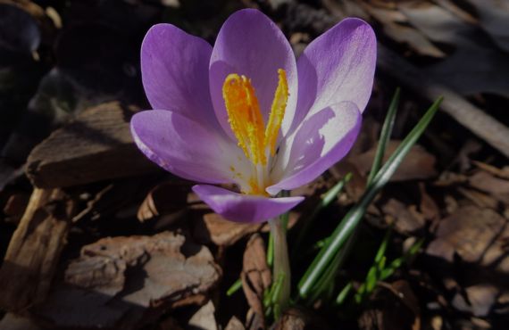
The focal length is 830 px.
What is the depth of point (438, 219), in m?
0.223
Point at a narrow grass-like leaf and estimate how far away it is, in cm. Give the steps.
Location: (372, 172)
Endpoints: (313, 299), (399, 90)
Size in pixels = √((399 − 313)² + (299 − 90)²) = 226 px
True size ≈ 5.3 cm
Depth = focal length × true size ÷ size in pixels = 830 × 5.3 ÷ 226 = 19.5 cm
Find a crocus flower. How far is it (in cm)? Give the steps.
Location: (253, 109)
Endpoints: (133, 132), (371, 86)
Size in pixels = √((371 − 133)² + (132 − 86)²) = 242 px
True size ≈ 4.9 cm
Depth = focal length × true size ÷ size in pixels = 830 × 4.9 ÷ 242 = 16.8 cm
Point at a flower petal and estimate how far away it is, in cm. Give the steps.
Location: (253, 61)
Endpoints: (241, 10), (283, 134)
Size in pixels = √((283 − 241)² + (134 − 10)²) = 131 px
True size ≈ 2.7 cm
Depth = focal length × true size ÷ size in pixels = 830 × 2.7 ÷ 131 = 17.1 cm
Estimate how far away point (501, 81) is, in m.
0.242
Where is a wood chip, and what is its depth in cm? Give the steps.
Location: (88, 150)
Endpoints: (27, 170), (131, 136)
Size in pixels = √((131 − 27)² + (170 − 136)²) = 109 px
True size ≈ 2.8 cm
Depth = focal length × true size ÷ size in pixels = 830 × 2.8 ÷ 109 = 21.3 cm
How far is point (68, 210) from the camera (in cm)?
20.7
